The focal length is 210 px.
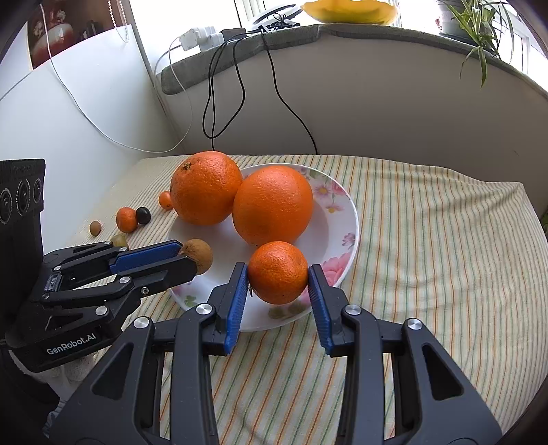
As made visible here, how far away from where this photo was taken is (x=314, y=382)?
109 millimetres

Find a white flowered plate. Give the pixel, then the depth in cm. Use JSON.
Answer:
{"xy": [343, 219], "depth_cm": 16.9}

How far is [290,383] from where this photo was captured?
11.1cm

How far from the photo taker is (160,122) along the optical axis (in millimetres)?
505

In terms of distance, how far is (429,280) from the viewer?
138 mm

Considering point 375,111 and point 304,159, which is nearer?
point 304,159

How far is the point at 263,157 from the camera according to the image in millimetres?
314

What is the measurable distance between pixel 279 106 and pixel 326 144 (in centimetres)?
12.7

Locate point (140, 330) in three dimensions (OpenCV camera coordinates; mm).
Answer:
(-51, 43, 59)

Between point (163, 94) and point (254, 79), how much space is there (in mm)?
290

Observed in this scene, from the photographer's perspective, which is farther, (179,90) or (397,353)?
(179,90)

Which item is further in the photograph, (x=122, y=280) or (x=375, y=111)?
(x=375, y=111)

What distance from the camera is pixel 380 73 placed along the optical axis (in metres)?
0.268

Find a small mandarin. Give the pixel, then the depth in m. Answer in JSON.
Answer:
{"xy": [278, 272], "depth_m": 0.106}

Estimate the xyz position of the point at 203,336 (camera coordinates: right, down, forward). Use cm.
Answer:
(-2.7, 4.5, 6.6)

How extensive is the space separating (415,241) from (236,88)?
423 millimetres

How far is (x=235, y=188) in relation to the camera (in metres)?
0.183

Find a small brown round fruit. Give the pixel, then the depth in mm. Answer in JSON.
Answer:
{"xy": [200, 256], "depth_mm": 137}

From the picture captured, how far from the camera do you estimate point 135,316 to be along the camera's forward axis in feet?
0.545

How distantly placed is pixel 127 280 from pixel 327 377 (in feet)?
0.462

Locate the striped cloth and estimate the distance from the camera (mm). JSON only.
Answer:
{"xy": [428, 240], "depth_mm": 163}
